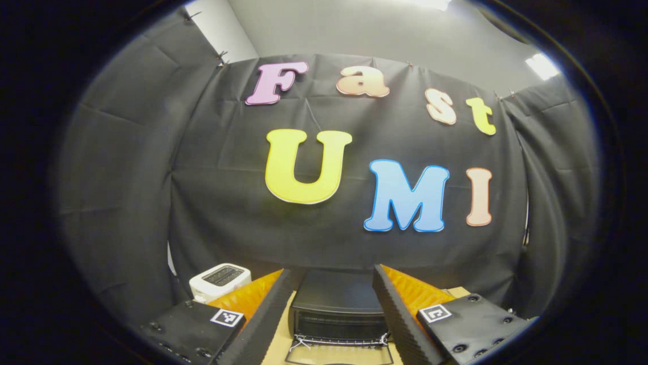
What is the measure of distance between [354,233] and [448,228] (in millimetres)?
416

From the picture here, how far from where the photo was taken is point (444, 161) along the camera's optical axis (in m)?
0.679

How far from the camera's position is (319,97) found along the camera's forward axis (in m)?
0.757

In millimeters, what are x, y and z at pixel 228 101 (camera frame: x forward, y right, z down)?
(774, -501, -488)

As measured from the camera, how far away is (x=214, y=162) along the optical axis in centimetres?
71.3

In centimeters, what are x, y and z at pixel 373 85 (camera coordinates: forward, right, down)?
(74.9, 23.5, -53.5)

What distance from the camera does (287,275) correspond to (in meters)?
0.131

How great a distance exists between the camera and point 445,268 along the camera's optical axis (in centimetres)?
60.2

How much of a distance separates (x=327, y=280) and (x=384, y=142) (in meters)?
0.618

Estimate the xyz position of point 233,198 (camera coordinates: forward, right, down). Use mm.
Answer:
(692, -375, 71)

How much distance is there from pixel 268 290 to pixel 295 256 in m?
0.617

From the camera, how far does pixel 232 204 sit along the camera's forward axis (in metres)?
0.690

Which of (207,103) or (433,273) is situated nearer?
(433,273)

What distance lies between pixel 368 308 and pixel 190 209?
2.801 feet

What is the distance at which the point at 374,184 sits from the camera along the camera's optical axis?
68.4 centimetres

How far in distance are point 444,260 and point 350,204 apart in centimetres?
52.6

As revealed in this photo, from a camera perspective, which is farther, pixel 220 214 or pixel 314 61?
pixel 314 61

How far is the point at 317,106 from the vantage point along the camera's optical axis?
75.2 cm

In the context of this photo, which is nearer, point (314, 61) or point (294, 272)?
point (294, 272)

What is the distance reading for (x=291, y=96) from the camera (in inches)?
30.37

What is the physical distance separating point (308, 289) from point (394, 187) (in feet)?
1.677
